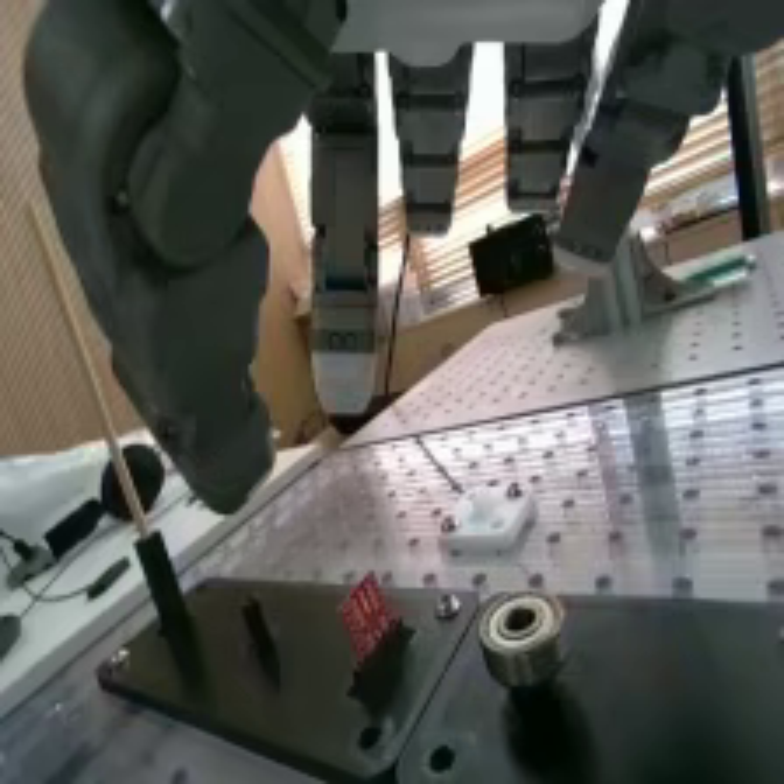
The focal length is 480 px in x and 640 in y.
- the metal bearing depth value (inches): 5
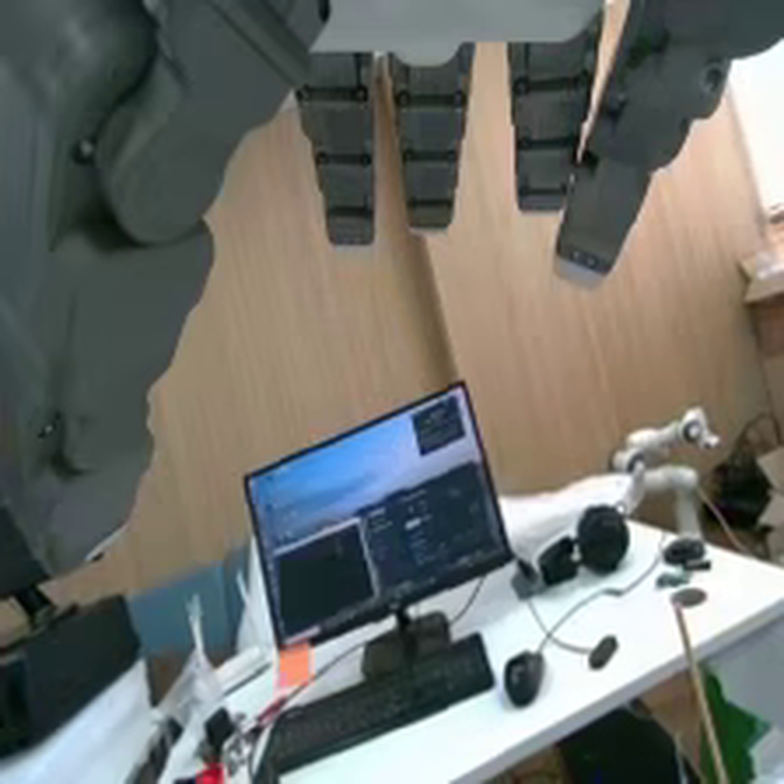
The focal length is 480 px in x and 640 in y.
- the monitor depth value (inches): 42
